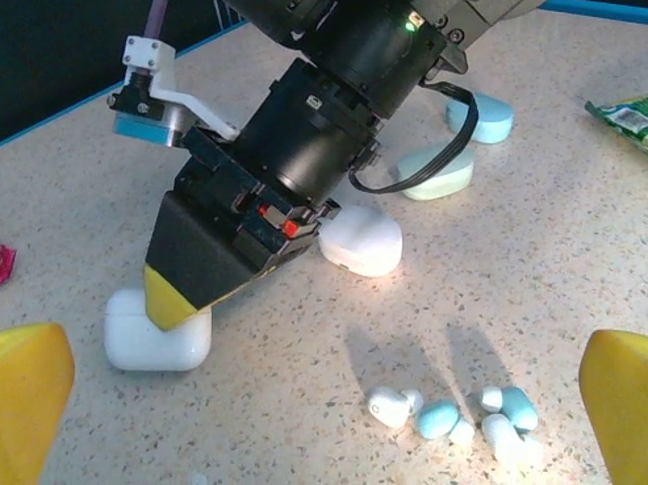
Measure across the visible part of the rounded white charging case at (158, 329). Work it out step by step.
Real size ≈ 5.7 cm
Edge pixels: (104, 329), (210, 329)
Size in the image = 210 - 104 = 106 px
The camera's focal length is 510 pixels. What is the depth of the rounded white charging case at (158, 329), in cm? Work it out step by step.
Distance from the camera = focal length · real size / size in the image = 510 · 5.7 / 106 = 27.4 cm
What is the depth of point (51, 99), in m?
0.594
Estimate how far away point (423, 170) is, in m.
0.253
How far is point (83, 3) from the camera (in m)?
0.587
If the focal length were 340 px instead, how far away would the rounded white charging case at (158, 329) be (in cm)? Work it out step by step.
Distance from the camera = focal length · real size / size in the image = 340 · 5.7 / 106 = 18.3 cm
